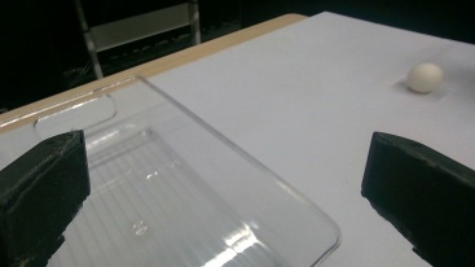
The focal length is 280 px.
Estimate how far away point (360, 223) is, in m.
0.248
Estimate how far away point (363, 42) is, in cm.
54.5
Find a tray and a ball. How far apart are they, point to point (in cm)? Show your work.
Tray: at (153, 180), depth ~ 29.9 cm
Ball: at (425, 78), depth ~ 37.6 cm
Difference in the image plane ~ 37.3 cm
Depth difference = 37.6 - 29.9 = 7.7 cm
Total distance = sqrt(difference in the image plane**2 + depth difference**2) = sqrt(37.3**2 + 7.7**2) = 38.1 cm
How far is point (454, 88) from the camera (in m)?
0.402
